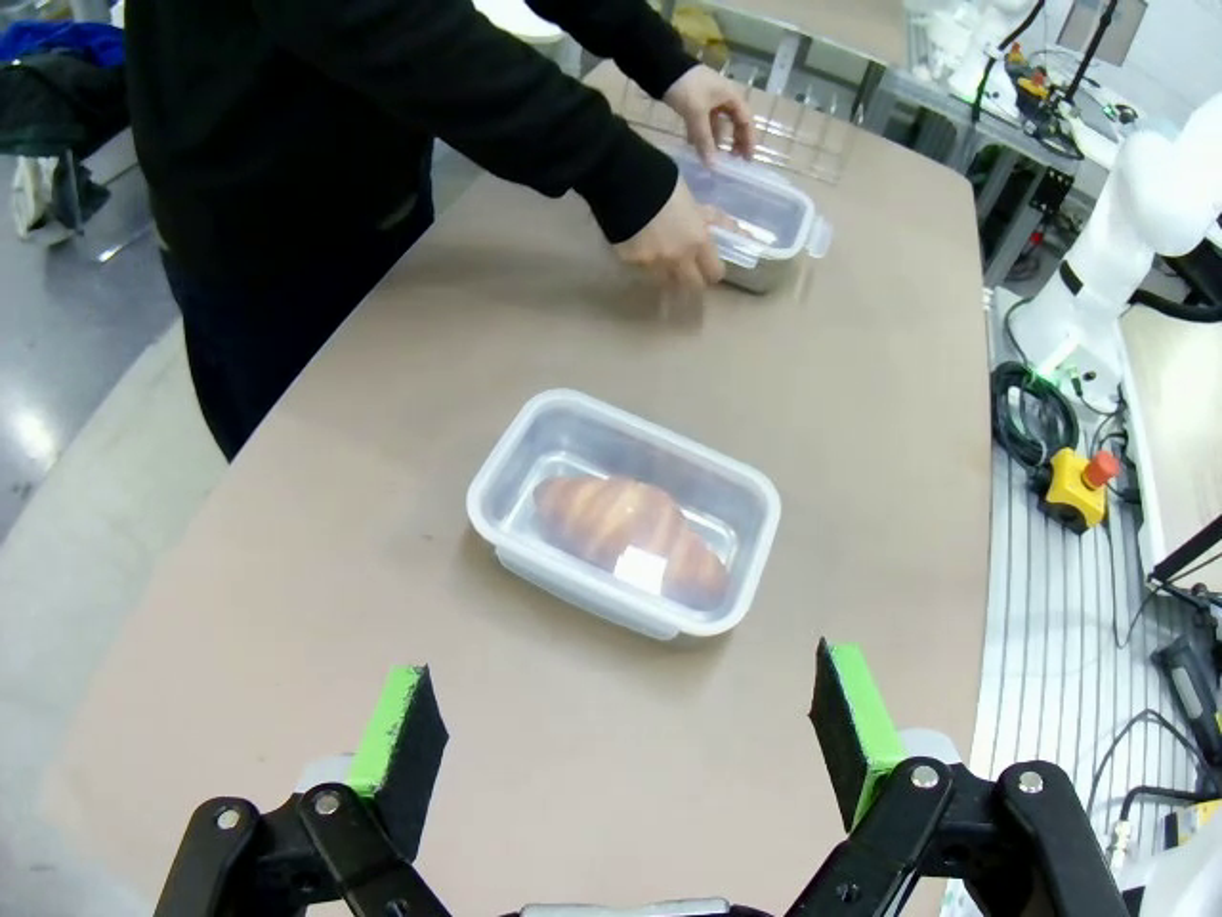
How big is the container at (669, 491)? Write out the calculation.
Actual size ≈ 19.7 cm
Edge pixels: (488, 458), (759, 579)
Apparent size = sqrt((759 - 488)^2 + (579 - 458)^2) = 297 px
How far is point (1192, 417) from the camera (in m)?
0.805
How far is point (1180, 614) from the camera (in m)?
0.700
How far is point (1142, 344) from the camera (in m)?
0.897
